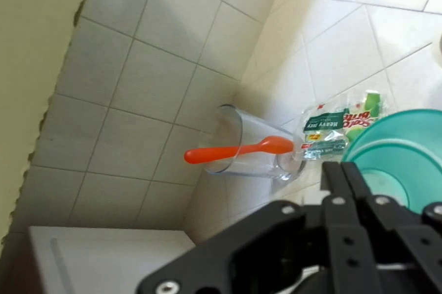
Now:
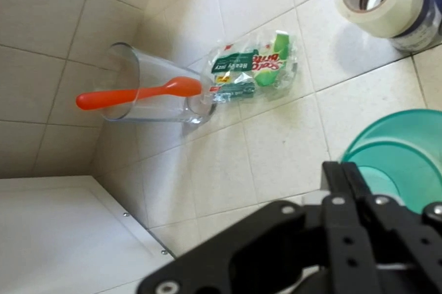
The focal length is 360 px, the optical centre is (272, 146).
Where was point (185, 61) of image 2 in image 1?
[277, 122]
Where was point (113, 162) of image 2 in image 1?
[203, 218]
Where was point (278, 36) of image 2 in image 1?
[369, 95]
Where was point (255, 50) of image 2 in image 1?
[346, 109]
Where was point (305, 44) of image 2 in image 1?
[396, 102]
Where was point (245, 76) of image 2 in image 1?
[335, 133]
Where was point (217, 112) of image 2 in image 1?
[306, 169]
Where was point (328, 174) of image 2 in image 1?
on the gripper
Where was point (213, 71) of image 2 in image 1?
[305, 129]
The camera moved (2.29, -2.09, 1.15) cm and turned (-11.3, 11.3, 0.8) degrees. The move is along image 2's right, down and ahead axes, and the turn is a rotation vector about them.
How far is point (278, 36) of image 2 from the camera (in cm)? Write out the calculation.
Same point in image 1: (369, 95)
Lens distortion: small
Corrected for the turn = (369, 95) rotated by (11.3, -11.3, -0.8) degrees = (297, 21)
Disparity in x = 297 − 278 = 19 px
Pixels from centre = 297 − 272 = 25 px
Depth = (focal length × move right − pixels from centre × move ahead) / disparity = (360 × 2.29 − 25 × 1.15) / 19 = (824.4 − 28.75) / 19 = 795.65 / 19 = 41.9 cm
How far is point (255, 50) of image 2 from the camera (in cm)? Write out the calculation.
Same point in image 1: (346, 109)
Lens distortion: small
Corrected for the turn = (346, 109) rotated by (11.3, -11.3, -0.8) degrees = (274, 36)
Disparity in x = 274 − 255 = 19 px
Pixels from centre = 274 − 272 = 2 px
Depth = (focal length × move right − pixels from centre × move ahead) / disparity = (360 × 2.29 − 2 × 1.15) / 19 = (824.4 − 2.3) / 19 = 822.1 / 19 = 43.3 cm
